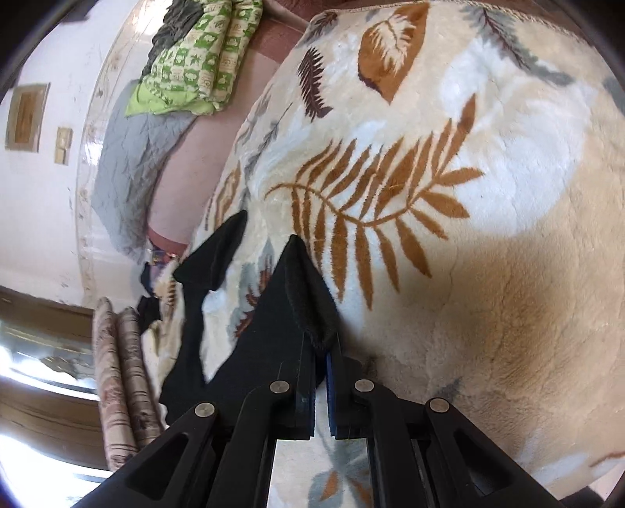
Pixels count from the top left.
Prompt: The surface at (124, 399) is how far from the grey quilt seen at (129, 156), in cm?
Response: Estimated: 73.1 cm.

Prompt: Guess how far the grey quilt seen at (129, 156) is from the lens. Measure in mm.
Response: Somewhere near 461 mm.

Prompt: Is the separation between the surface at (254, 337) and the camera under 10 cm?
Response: No

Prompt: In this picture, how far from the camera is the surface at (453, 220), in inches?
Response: That's 3.9 in.

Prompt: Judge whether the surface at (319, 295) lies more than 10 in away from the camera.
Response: No

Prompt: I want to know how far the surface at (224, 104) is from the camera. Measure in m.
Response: Roughly 0.417 m.

